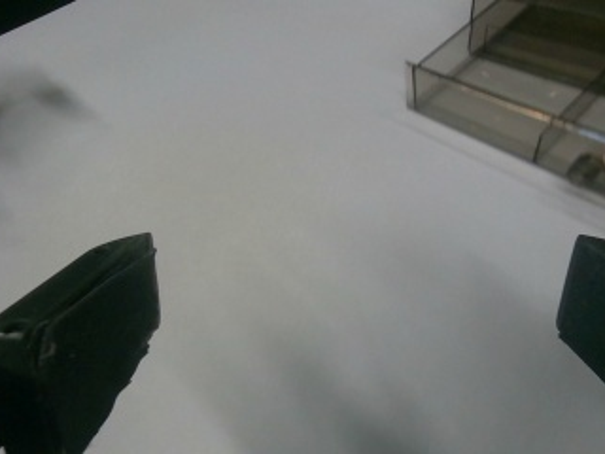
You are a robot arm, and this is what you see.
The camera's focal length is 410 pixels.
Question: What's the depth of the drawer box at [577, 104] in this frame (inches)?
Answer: 7.6 in

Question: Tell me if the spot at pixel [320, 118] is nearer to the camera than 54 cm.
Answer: yep

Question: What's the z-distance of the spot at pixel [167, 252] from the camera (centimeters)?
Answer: 21.1 cm

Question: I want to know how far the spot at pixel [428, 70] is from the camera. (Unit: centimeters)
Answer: 20.7 cm

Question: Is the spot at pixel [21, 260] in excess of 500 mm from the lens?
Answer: nope

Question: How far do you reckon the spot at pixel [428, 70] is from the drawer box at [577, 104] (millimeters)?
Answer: 73 mm

